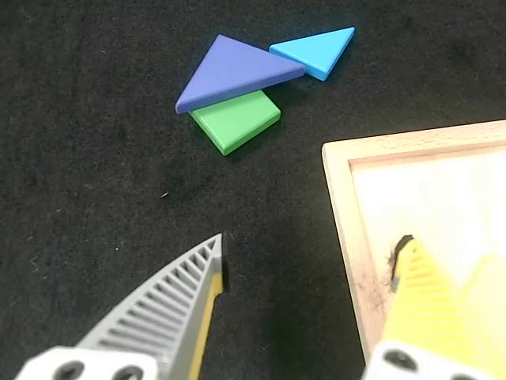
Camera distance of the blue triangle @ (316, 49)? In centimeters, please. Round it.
about 19 cm
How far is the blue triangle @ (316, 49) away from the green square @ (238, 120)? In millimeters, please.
about 57 mm
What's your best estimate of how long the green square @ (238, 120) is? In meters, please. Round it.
about 0.04 m
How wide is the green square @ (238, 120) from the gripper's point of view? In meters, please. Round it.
about 0.02 m
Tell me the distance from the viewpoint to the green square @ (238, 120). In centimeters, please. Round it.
about 17 cm
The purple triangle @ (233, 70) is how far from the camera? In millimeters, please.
about 173 mm
